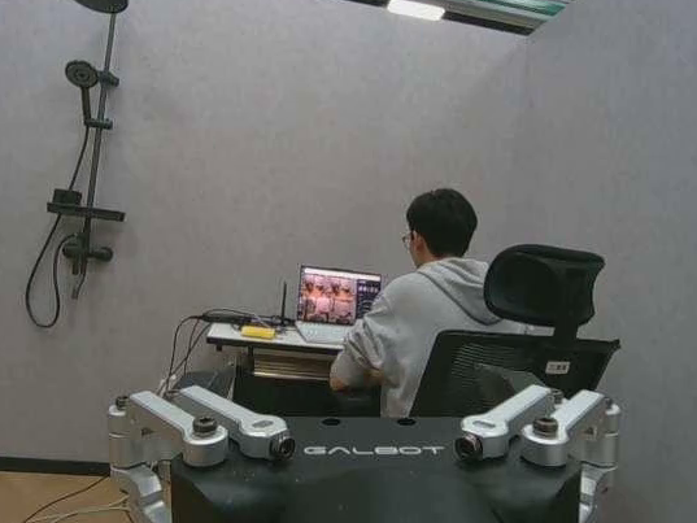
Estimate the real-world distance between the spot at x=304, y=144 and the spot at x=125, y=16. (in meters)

0.903 m

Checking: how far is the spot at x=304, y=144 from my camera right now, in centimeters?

220.9 cm

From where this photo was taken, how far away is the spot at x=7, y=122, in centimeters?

199.5 cm

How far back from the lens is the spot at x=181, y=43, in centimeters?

210.0 cm

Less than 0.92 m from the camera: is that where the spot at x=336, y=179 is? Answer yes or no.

No

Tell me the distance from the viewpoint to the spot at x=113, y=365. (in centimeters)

210.6 cm

